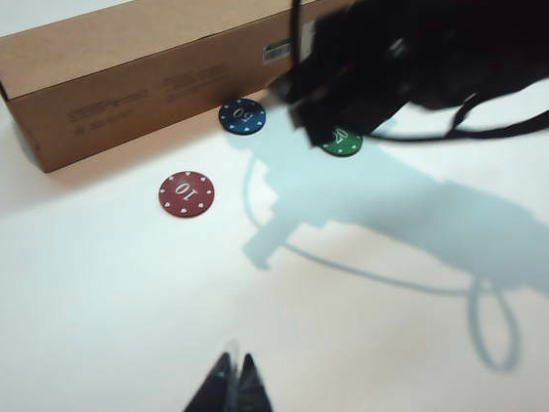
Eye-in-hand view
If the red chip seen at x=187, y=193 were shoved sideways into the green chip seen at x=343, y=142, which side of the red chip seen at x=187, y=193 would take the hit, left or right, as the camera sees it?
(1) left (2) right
2
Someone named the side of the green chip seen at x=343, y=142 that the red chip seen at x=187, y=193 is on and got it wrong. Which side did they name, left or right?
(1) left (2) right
2
